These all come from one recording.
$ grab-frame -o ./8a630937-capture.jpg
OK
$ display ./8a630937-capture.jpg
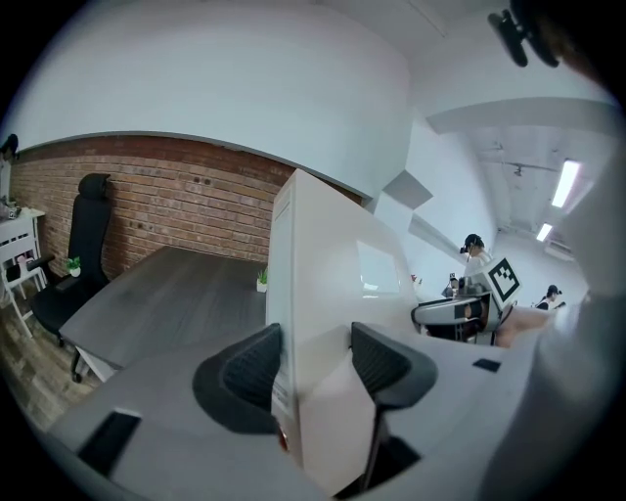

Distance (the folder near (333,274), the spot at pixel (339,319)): 34 mm.
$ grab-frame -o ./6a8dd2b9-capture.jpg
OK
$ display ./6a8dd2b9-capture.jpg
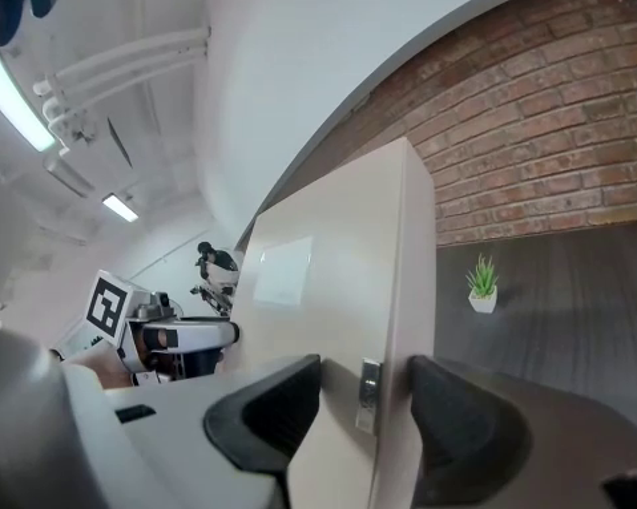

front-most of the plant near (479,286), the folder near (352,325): The folder.
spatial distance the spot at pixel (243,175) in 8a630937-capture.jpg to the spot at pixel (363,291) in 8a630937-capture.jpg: 958 mm.
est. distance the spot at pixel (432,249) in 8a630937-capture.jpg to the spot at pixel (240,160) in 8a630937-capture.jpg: 2224 mm.
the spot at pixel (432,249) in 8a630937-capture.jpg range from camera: 1611 mm.
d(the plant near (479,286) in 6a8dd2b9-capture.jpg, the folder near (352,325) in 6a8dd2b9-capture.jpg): 388 mm.
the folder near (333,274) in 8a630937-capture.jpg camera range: 109 mm.
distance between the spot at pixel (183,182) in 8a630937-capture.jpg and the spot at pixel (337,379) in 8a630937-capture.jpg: 1119 mm.
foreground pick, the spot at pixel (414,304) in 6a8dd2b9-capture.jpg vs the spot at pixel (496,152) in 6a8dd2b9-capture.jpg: The spot at pixel (414,304) in 6a8dd2b9-capture.jpg.
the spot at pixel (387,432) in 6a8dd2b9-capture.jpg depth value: 72 mm.
